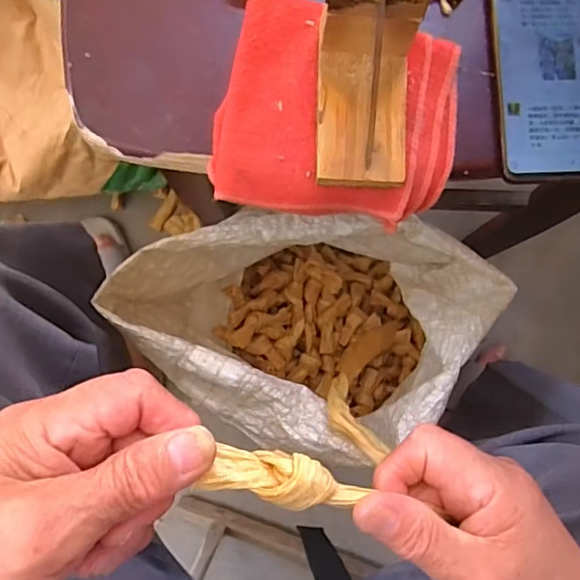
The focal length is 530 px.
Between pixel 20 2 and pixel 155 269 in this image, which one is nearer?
pixel 155 269

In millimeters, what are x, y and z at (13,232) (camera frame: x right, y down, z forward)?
(-230, -46, 477)

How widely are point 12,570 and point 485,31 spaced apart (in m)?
0.43

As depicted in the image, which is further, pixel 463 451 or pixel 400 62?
pixel 400 62

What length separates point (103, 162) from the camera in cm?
70.0

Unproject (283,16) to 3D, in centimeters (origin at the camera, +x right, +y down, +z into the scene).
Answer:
(-0.3, -18.8, 38.9)

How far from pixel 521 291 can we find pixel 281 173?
1.779 ft

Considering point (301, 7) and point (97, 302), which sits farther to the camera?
point (97, 302)

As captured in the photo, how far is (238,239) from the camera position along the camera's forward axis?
1.663 ft

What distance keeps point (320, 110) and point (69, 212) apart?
1.939 ft

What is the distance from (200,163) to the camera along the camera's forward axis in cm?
39.6

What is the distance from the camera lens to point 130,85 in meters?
0.39

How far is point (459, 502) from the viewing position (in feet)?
0.74

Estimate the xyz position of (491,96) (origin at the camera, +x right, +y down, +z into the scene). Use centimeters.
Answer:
(14.9, -14.1, 39.3)

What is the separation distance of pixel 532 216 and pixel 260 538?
0.55m

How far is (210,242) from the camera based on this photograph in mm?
508

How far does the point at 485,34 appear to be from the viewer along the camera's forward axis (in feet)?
1.31

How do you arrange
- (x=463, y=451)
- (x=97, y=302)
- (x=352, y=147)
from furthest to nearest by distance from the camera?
(x=97, y=302)
(x=352, y=147)
(x=463, y=451)

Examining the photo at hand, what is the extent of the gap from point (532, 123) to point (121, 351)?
0.40 metres

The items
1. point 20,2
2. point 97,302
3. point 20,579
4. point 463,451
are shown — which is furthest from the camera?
point 20,2

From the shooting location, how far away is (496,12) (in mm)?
392

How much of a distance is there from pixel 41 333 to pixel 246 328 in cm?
28.7

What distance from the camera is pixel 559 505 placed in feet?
1.09
